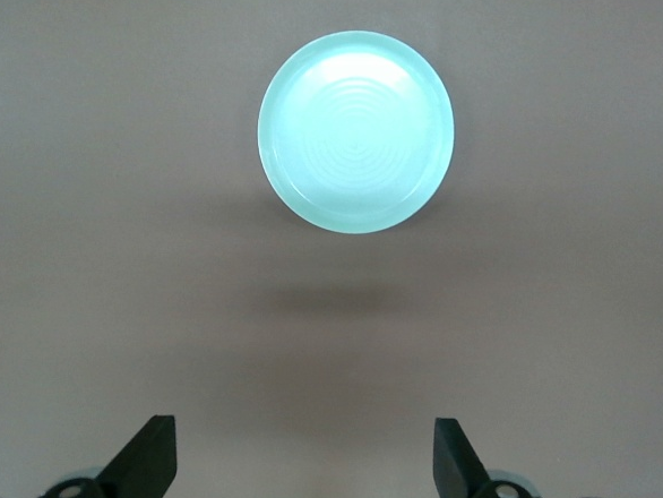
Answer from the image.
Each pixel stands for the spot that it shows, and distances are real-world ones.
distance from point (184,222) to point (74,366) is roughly 23.1 centimetres
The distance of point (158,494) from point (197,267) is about 35.7 centimetres.
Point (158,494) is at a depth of 13.2 centimetres.
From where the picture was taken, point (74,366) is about 51.2 centimetres away.
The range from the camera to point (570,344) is 48.0 centimetres.
